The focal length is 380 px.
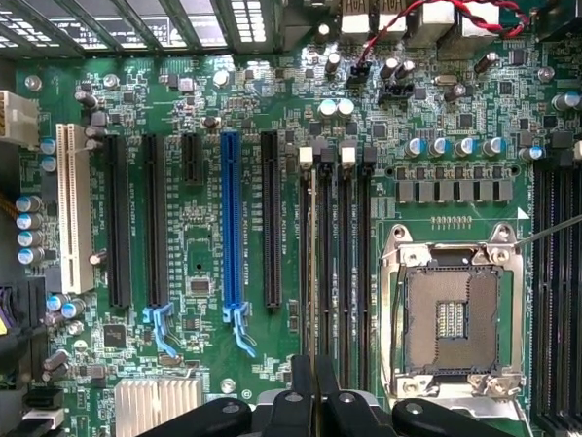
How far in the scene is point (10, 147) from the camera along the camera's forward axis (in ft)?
0.655

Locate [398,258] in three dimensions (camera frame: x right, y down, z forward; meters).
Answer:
(0.057, 0.021, 0.206)

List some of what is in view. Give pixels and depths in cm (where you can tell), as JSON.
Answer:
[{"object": "processor socket", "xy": [450, 315], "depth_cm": 20.7}, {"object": "ram", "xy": [310, 268]}]

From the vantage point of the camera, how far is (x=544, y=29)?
0.654 feet

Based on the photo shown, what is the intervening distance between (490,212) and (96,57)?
228 millimetres

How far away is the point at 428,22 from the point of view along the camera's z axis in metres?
0.176

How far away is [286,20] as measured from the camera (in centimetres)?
19.7

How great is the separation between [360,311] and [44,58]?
0.713 feet

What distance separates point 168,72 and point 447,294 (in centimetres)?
19.1

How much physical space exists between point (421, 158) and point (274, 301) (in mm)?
109

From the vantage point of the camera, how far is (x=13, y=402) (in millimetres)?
200

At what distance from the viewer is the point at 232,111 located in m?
0.205

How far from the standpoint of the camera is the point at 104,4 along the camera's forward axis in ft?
0.507

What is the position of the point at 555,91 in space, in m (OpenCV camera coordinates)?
(0.141, -0.067, 0.205)

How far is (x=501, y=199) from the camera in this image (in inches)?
7.89
